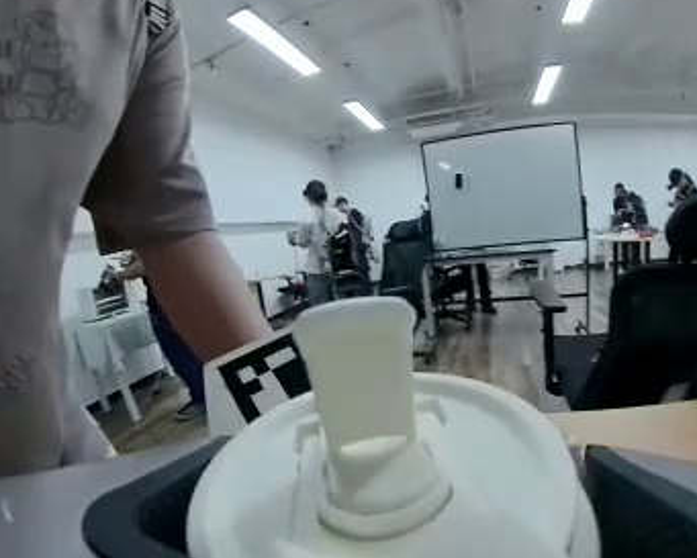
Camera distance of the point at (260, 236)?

4.60m.

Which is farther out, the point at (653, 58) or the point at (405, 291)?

The point at (653, 58).

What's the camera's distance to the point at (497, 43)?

3.42m.

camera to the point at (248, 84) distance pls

3.89m.

